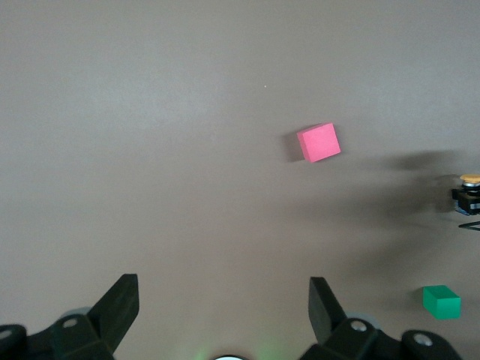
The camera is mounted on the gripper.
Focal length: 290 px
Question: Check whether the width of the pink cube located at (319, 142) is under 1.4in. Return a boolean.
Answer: False

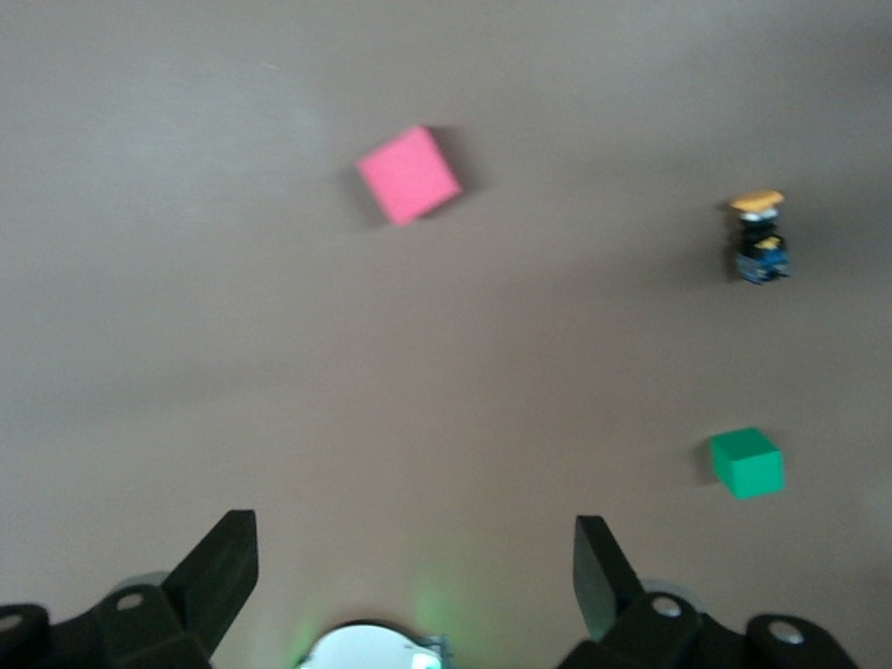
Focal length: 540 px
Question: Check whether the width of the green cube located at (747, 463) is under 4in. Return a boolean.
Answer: True

